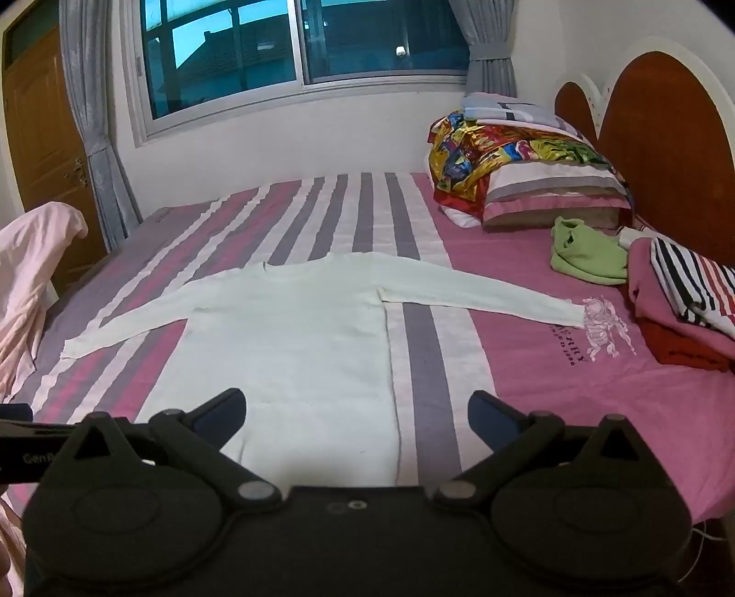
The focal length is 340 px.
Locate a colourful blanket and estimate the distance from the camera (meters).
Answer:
(506, 156), 0.704 meters

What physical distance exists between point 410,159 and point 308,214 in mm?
627

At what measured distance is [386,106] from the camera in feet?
4.173

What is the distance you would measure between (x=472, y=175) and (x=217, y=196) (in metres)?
1.211

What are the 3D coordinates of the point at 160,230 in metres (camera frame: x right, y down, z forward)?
(-0.794, -0.325, 1.185)

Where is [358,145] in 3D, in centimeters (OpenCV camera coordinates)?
(-0.2, -72.0, 136.8)

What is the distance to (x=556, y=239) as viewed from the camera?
691 mm

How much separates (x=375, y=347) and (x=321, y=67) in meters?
1.375

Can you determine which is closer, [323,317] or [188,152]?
[323,317]

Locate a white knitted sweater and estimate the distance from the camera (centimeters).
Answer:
(294,331), 56.1 centimeters

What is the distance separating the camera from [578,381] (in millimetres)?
404

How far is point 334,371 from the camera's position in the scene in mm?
475

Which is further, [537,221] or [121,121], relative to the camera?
[121,121]

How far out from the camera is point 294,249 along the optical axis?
0.838m

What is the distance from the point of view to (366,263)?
28.01 inches

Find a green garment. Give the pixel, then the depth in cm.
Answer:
(584, 253), 60.3 cm

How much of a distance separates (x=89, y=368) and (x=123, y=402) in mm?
185

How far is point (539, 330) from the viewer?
1.646 ft

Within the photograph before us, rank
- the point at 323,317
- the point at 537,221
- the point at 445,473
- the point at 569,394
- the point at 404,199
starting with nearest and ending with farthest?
the point at 445,473 → the point at 569,394 → the point at 323,317 → the point at 537,221 → the point at 404,199

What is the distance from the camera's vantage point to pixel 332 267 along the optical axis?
28.23 inches
